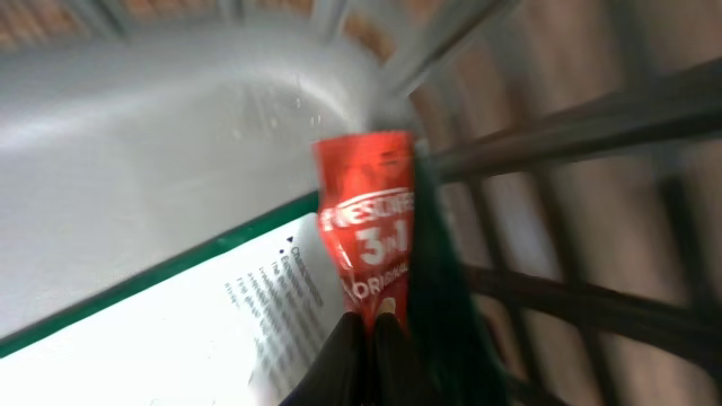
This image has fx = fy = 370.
The overall length of the narrow red foil stick sachet @ [364, 159] works out to 5 cm.
The narrow red foil stick sachet @ [364, 159] appears at a camera distance of 9 cm.
